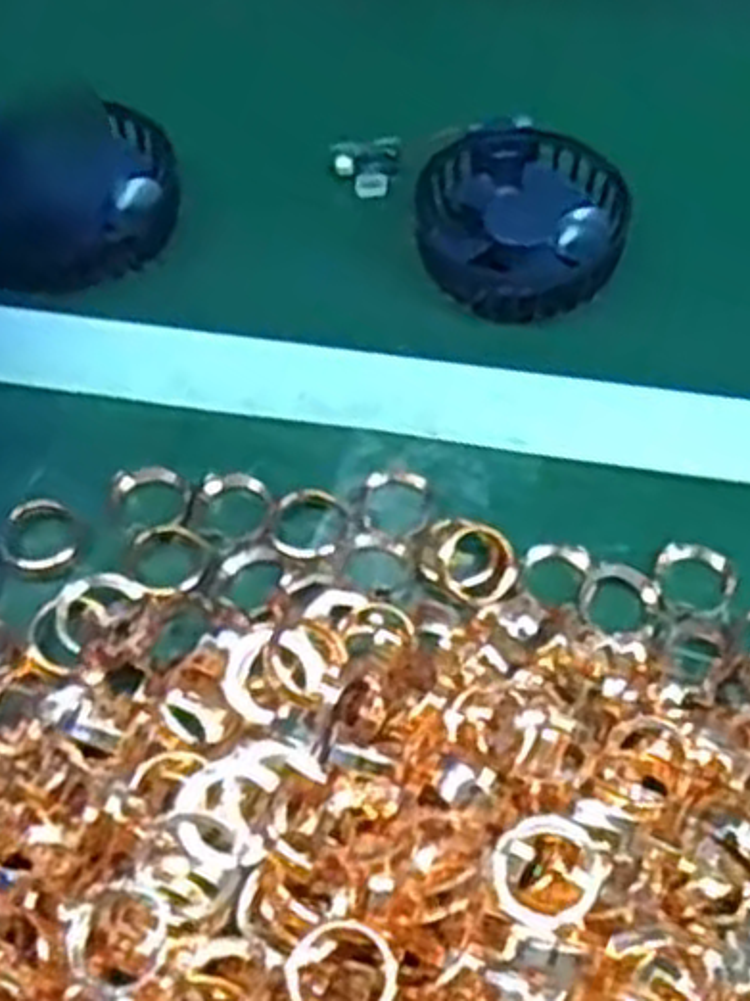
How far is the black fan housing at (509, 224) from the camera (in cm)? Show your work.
Opposite edges: (415, 224), (630, 224)
Physical span ≈ 9.1 cm
Span in the image = 630 - 415 = 215 px
Focal length ≈ 1300 px
Distance from the camera = focal length × physical span / span in the image = 1300 × 9.1 / 215 = 55.0 cm
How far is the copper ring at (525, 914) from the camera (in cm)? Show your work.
Opposite edges: (548, 814), (548, 934)
Physical span ≈ 3.1 cm
Span in the image = 934 - 814 = 120 px
Distance from the camera = focal length × physical span / span in the image = 1300 × 3.1 / 120 = 33.6 cm
